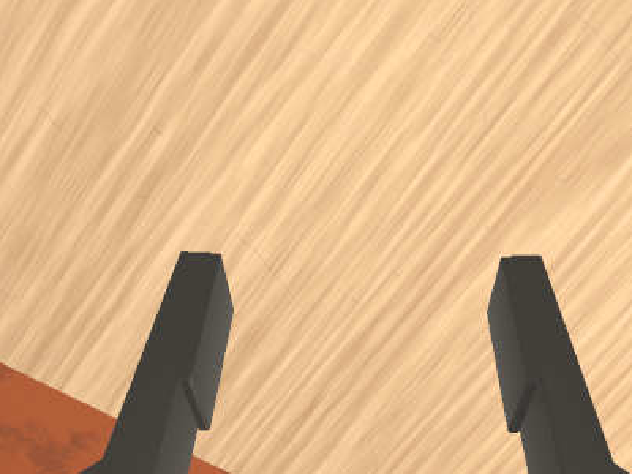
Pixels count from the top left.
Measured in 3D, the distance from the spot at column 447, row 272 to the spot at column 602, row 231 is 55 mm.
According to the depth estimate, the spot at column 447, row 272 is 198 mm from the camera.
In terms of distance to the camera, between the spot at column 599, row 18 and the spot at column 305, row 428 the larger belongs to the spot at column 305, row 428.
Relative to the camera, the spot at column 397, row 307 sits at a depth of 201 mm.
